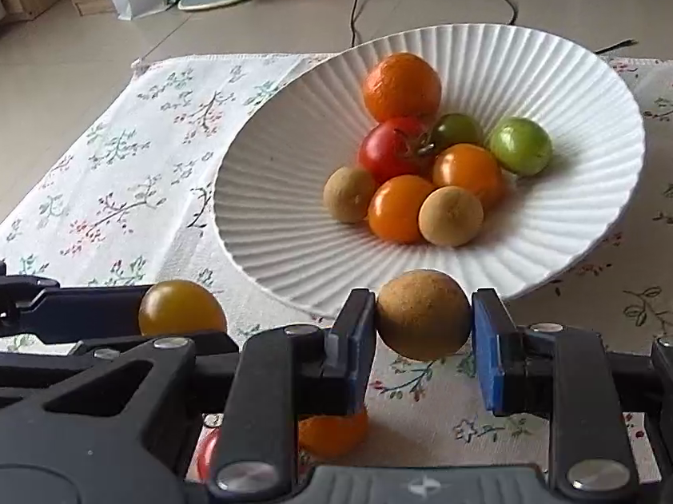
Prompt: From the camera's spot, on which side of the green fruit at (517, 143) should I tell someone to look for the red tomato at (388, 150), left or right?
Response: left

Prompt: From the camera's view, would pushing the green fruit at (517, 143) on its right side make it slide toward the red tomato at (388, 150)?
Response: yes

